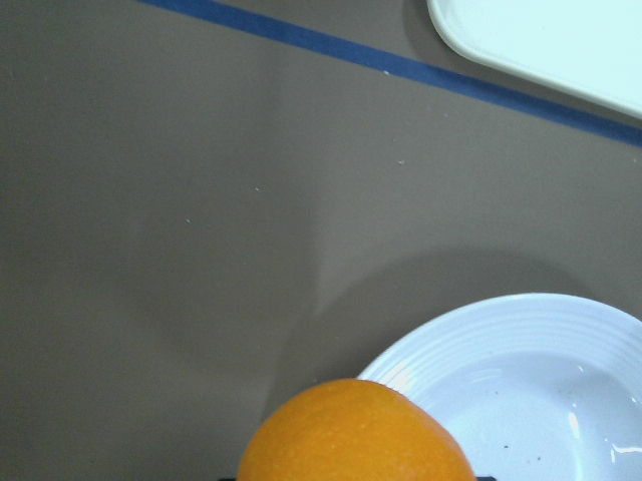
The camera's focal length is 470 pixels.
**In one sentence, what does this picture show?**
A rounded orange object is at the bottom edge in front of a white round dish on a dark grey surface, with a blue stripe and part of another white item at the top.

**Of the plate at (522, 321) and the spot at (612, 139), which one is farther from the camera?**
spot at (612, 139)

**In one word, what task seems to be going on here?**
Placing

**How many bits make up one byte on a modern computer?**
Eight bits

